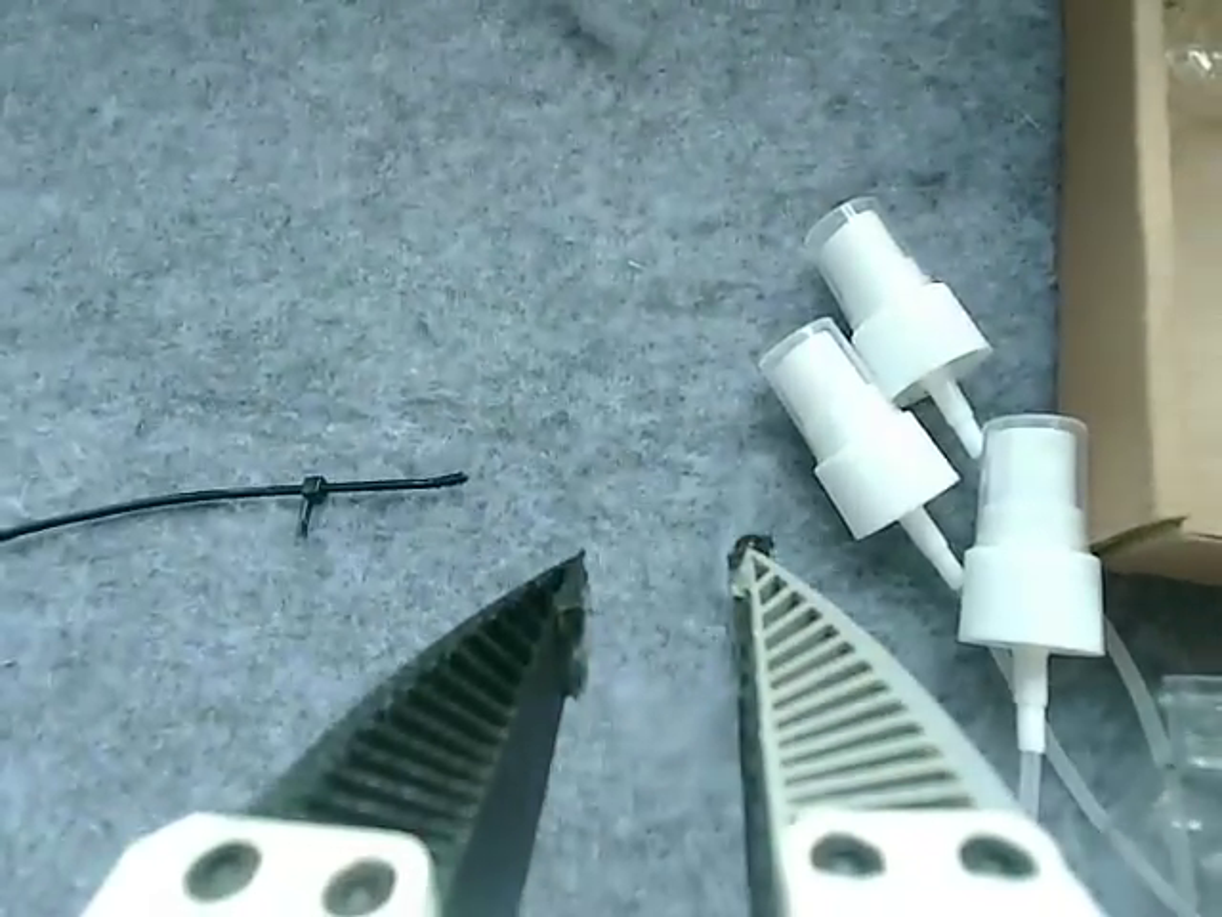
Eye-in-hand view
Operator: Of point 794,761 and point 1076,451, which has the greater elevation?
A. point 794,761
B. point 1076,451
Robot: A
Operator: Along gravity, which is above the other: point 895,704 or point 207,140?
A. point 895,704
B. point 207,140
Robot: A
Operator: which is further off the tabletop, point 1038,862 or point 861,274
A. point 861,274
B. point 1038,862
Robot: B
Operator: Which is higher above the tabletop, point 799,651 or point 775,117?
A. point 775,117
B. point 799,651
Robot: B
